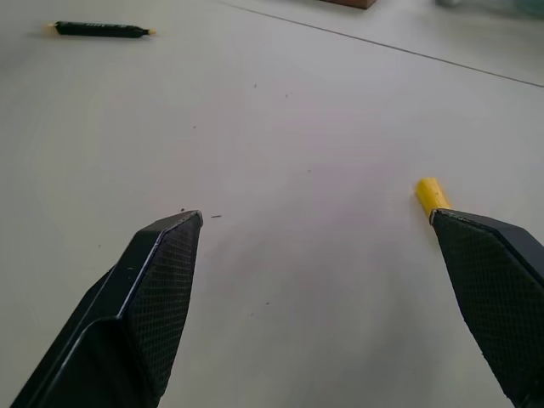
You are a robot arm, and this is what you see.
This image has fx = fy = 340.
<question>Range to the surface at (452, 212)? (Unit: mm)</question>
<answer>Around 95 mm.</answer>
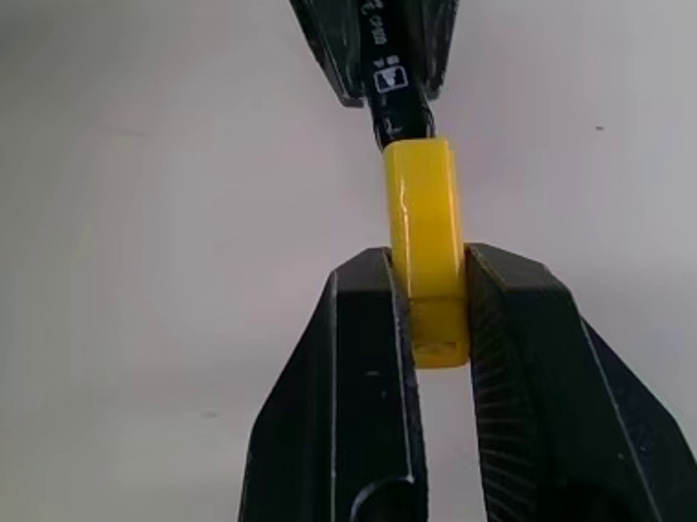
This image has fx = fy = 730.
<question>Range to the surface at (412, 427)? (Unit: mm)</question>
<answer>Around 65 mm.</answer>
